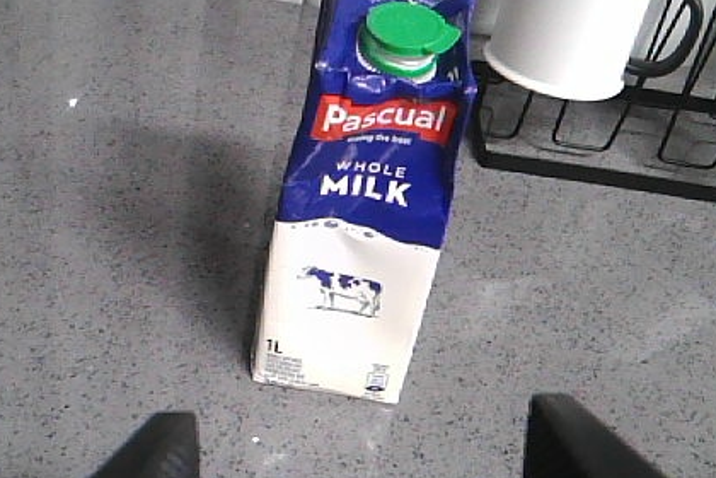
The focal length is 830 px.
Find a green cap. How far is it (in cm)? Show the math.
Position in the image: (406, 34)
Edge pixels: (367, 20), (437, 55)
Size in pixels = sqrt((437 - 367)^2 + (55 - 20)^2) = 78 px
True size: about 3.0 cm
Distance = focal length * true size / size in pixels = 830 * 3.0 / 78 = 31.9 cm
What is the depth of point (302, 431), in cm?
40.3
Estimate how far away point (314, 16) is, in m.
0.722
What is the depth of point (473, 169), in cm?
59.7
